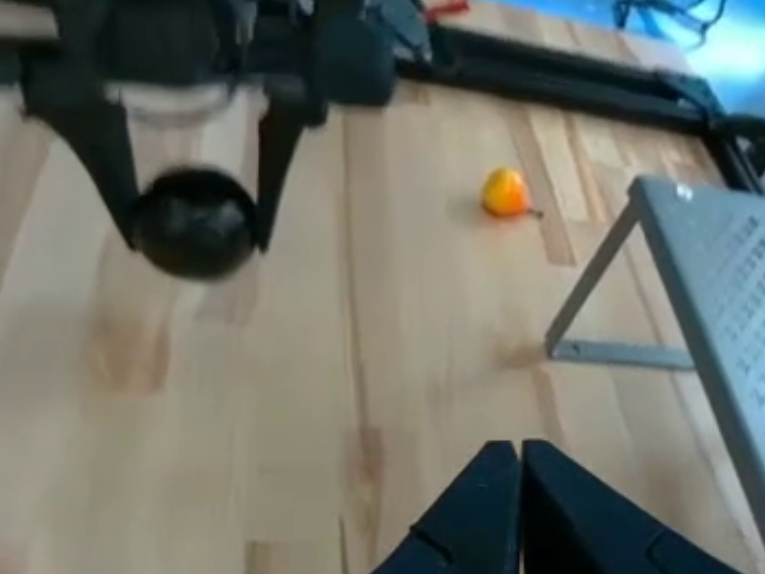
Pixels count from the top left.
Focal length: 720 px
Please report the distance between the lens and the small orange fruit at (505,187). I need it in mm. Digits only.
511
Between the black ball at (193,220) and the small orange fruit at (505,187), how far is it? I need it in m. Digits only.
0.242
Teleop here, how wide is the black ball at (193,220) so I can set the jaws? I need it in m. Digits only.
0.057
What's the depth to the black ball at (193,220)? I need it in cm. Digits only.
33.5
